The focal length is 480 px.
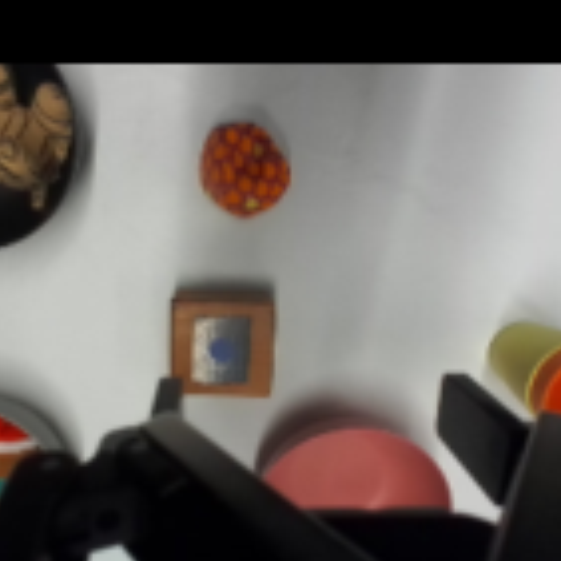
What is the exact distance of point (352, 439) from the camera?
1.555 feet

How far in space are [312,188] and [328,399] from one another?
0.654 feet

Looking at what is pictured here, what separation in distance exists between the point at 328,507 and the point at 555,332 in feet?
0.859

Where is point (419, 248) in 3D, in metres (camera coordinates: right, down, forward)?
(0.121, -0.027, 0.452)

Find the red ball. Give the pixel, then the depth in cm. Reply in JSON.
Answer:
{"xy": [244, 169], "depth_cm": 37.5}

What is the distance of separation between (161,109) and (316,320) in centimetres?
22.9

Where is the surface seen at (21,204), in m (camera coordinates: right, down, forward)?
(-0.223, -0.066, 0.397)

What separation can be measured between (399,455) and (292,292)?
0.616ft

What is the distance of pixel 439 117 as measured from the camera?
0.433 metres

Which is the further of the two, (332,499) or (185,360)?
(332,499)

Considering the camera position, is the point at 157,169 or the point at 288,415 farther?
the point at 288,415

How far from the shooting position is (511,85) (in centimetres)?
43.5

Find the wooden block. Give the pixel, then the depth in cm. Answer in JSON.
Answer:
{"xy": [224, 344], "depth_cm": 40.7}

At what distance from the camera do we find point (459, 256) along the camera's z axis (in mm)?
457

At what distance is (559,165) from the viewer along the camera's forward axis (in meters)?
0.452

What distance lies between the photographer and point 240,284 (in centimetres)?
43.9

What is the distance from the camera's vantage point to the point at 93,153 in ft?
1.329

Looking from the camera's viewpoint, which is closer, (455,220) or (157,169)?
(157,169)

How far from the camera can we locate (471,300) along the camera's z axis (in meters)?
0.466
